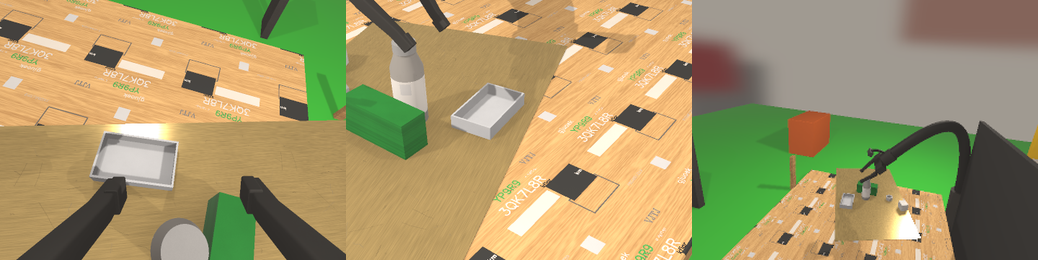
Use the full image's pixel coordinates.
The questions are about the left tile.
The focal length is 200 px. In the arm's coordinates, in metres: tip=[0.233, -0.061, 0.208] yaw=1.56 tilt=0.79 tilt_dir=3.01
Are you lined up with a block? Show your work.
Block: pixel (228, 229)
Where the gripper would land if lowered straight down: (170, 211)
Error right in the image ≈ 0.053 m
Error up in the image ≈ -0.021 m
Image right, in the arm's axes = (cos(yaw), sin(yaw)) = (cos(1.56), sin(1.56)) = (0.011, 1.000)
Image up, in the arm's axes = (-sin(yaw), cos(yaw)) = (-1.000, 0.011)
Move = error right × image right + error up × image up = 0.053 × (0.011, 1.000) + (-0.021) × (-1.000, 0.011) = (0.022, 0.053) m
Goal = tip + move = (0.233, -0.061) + (0.022, 0.053) = (0.255, -0.008) m
Length of the move = √(0.022² + 0.053²) = 0.057 m
Lined up (within 0.02 m)? 0.057 ≥ 0.02, so no
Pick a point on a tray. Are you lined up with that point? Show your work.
Tray: pixel (136, 160)
Where the gripper would land if lowered straight down: (170, 211)
Error right in the image ≈ -0.046 m
Error up in the image ≈ 0.061 m
Image right, in the arm's axes = (cos(yaw), sin(yaw)) = (cos(1.56), sin(1.56)) = (0.011, 1.000)
Image up, in the arm's axes = (-sin(yaw), cos(yaw)) = (-1.000, 0.011)
Move = error right × image right + error up × image up = -0.046 × (0.011, 1.000) + 0.061 × (-1.000, 0.011) = (-0.062, -0.045) m
Goal = tip + move = (0.233, -0.061) + (-0.062, -0.045) = (0.171, -0.106) m
Length of the move = √((-0.062)² + (-0.045)²) = 0.077 m
Lined up (within 0.02 m)? 0.077 ≥ 0.02, so no
